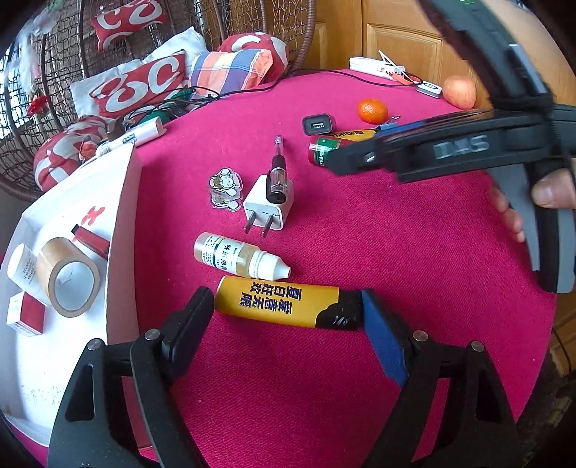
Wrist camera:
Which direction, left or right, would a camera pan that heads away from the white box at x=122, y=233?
right
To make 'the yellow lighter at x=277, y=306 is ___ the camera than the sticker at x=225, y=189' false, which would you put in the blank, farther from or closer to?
farther from
